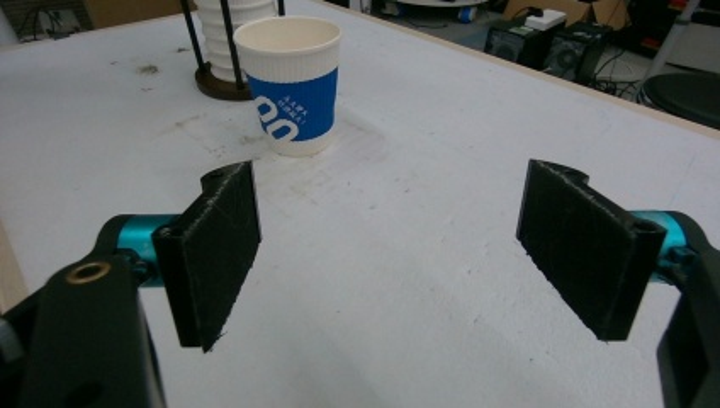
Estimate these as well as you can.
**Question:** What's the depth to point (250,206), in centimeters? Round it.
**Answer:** 11 cm

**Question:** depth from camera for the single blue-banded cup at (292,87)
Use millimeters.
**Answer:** 262 mm

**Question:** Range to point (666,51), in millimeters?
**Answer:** 1400 mm

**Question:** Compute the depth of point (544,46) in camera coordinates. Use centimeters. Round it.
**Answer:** 155 cm

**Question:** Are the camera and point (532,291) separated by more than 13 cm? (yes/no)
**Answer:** yes

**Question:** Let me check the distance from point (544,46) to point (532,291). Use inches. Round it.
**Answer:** 66 in

